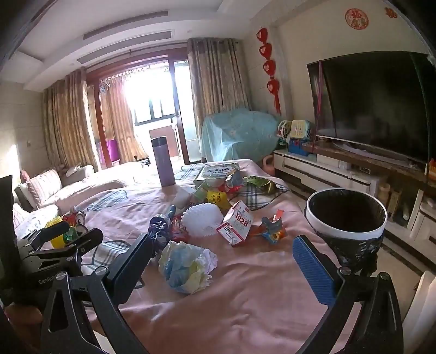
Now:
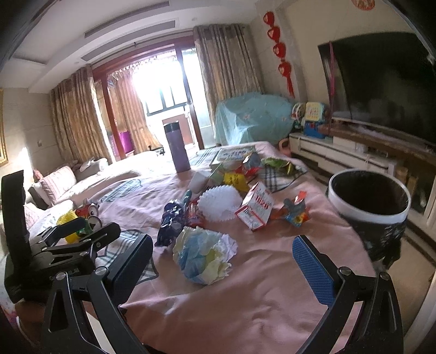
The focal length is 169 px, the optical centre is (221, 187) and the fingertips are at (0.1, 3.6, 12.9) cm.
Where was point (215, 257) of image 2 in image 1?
[197, 269]
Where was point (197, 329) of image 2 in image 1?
[181, 334]
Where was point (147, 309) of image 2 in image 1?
[135, 315]
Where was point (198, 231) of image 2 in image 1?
[182, 245]
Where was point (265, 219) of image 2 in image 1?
[244, 236]
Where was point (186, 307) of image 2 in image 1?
[170, 314]
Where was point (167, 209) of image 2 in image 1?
[152, 223]
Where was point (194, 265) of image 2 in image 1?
[178, 275]
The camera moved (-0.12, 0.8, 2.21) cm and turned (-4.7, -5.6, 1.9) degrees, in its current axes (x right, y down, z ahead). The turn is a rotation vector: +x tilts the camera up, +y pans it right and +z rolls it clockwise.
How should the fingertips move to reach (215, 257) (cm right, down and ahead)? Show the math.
In image 1: (197, 269)
Lens distortion: small
With the camera's turn undone = (197, 269) rotated by (4.7, 5.6, -1.9) degrees = (217, 252)
Shift in y = 252 - 257 = -5 px, too small to triangulate
Depth ≈ 18.2 cm
Right of the camera ≈ -0.7 cm
Down from the camera ≈ 8.0 cm
Offset = (right, down, depth) - fingertips = (-0.7, 8.0, 18.2) - (0.1, 3.6, 12.9) = (-0.8, 4.4, 5.3) cm
Between the fingers? no
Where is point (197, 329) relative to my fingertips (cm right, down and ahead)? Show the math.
In image 1: (181, 334)
Lens distortion: too large to triangulate
Depth ≈ 13.4 cm
Right of the camera ≈ -2.6 cm
Down from the camera ≈ 15.7 cm
Offset = (right, down, depth) - fingertips = (-2.6, 15.7, 13.4) - (0.1, 3.6, 12.9) = (-2.7, 12.1, 0.5) cm
Between the fingers? no
